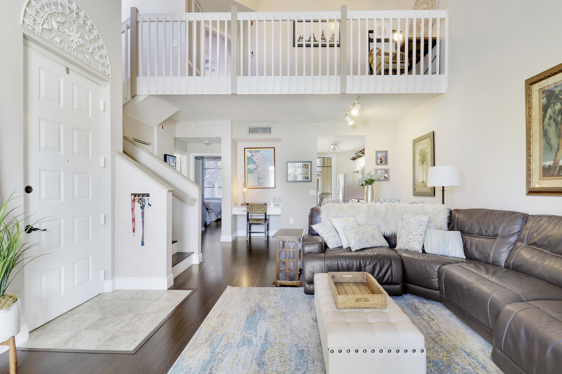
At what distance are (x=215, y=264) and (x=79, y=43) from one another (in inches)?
122

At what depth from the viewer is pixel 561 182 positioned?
2.07 metres

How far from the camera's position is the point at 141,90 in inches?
145

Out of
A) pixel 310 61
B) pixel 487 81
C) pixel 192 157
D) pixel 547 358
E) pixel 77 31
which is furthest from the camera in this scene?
pixel 192 157

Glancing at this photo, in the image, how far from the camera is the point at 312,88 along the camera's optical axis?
12.1ft

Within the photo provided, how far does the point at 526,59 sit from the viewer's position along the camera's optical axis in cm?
238

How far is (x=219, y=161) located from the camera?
32.6 feet

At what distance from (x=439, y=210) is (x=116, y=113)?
4022 mm

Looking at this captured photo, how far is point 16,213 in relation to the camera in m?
1.90

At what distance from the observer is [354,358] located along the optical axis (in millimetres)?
1352

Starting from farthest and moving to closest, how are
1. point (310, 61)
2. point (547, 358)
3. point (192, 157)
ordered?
point (192, 157) → point (310, 61) → point (547, 358)

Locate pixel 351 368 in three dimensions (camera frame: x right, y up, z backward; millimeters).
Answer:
(376, -973, -1352)

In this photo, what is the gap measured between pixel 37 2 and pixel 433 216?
171 inches

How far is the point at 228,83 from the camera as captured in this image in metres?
3.72

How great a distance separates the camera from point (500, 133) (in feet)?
8.84

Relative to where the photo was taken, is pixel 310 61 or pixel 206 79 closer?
pixel 206 79

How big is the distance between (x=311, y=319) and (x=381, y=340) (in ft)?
3.10

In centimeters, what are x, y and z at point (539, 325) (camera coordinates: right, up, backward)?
(135, -73, -132)

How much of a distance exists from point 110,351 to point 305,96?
3689 mm

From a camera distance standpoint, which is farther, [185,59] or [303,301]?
[185,59]

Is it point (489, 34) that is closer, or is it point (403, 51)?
point (489, 34)

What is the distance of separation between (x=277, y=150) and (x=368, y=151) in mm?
2092

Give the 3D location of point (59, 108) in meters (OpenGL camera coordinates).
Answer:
(-2.04, 0.72, -2.32)
